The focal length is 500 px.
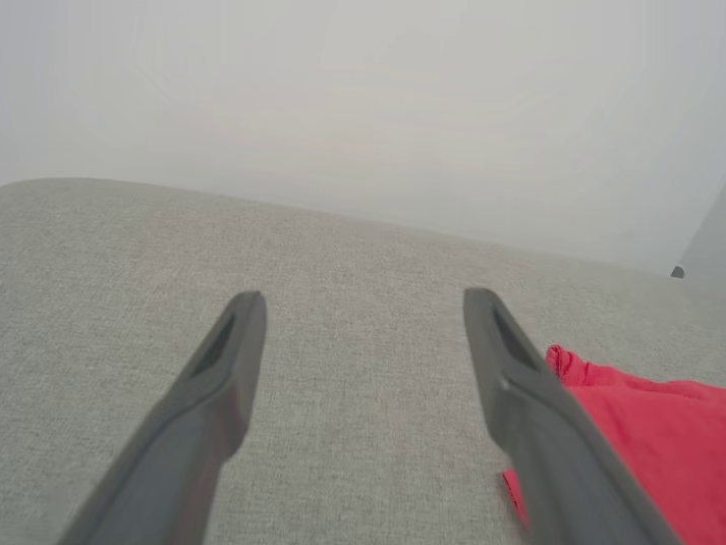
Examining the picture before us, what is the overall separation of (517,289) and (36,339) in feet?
0.970

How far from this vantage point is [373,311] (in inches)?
12.41

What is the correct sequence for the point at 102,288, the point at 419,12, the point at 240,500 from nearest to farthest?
1. the point at 240,500
2. the point at 102,288
3. the point at 419,12

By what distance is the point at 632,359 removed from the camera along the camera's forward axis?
0.310 metres

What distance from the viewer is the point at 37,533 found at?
7.88 inches

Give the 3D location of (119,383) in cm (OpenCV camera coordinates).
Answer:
(-12.1, 5.5, 25.4)

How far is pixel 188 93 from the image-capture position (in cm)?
62.6

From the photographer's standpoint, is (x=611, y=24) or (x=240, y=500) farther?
(x=611, y=24)

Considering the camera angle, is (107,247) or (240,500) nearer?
(240,500)

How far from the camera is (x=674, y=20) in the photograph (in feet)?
1.896

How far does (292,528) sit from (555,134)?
608mm

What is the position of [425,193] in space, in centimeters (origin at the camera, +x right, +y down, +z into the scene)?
(9.0, -11.5, 71.6)

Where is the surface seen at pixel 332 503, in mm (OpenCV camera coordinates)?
(-13, 99, 224)

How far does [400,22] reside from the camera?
580 millimetres

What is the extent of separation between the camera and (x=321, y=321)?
30.3 centimetres

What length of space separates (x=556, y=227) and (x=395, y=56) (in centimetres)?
35.1

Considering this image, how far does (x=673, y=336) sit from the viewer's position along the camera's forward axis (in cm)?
33.2

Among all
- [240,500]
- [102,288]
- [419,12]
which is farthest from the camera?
[419,12]

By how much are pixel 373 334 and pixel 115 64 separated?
532 mm

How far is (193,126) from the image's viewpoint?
2.141 feet

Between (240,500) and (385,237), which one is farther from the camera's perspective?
(385,237)

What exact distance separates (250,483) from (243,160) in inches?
20.86

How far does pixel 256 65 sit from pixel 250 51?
0.018 meters
